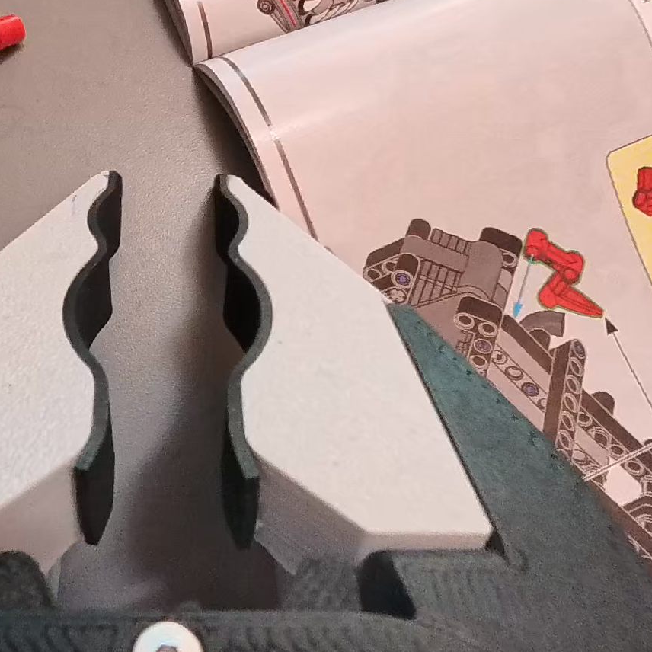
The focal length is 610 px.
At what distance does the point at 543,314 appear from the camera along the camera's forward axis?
6.61 inches

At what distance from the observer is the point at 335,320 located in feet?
0.31

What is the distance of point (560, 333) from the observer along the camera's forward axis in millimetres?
169

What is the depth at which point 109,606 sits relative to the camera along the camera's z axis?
13.2cm

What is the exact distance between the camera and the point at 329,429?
79 millimetres
